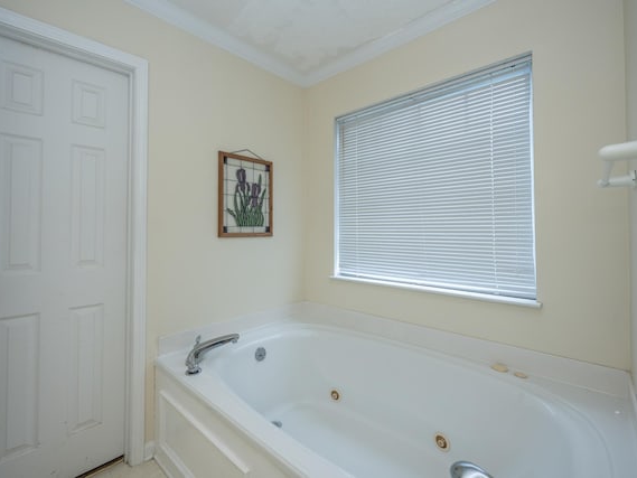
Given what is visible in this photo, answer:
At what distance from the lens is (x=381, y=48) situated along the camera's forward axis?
187 centimetres

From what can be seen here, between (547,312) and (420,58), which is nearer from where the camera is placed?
(547,312)

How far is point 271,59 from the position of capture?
81.4 inches

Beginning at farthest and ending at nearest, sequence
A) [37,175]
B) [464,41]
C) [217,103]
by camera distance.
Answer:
1. [217,103]
2. [464,41]
3. [37,175]

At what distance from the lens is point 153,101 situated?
156 centimetres

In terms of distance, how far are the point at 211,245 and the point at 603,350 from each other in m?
2.00

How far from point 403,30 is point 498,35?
550mm

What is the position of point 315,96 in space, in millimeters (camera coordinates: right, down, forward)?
(-27, -1147, 2317)

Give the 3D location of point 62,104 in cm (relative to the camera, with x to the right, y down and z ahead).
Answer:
(-120, -63, 134)

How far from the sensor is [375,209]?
6.54 ft

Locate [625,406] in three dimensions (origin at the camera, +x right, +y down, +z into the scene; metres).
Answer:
(1.17, 0.64, 1.09)

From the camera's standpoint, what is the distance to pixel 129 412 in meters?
1.50

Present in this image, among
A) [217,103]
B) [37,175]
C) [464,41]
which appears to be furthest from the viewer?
[217,103]

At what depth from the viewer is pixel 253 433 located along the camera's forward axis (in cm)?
99

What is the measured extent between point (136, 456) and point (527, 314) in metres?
2.08

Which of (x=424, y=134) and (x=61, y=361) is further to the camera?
(x=424, y=134)

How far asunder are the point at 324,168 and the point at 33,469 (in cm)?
228

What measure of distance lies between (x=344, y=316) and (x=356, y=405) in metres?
0.57

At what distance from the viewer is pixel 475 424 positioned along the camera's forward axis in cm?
133

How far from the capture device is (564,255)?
1266 millimetres

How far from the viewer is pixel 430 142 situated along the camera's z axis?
67.8 inches

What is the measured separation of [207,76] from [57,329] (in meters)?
1.59

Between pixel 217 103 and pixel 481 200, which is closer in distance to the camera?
pixel 481 200
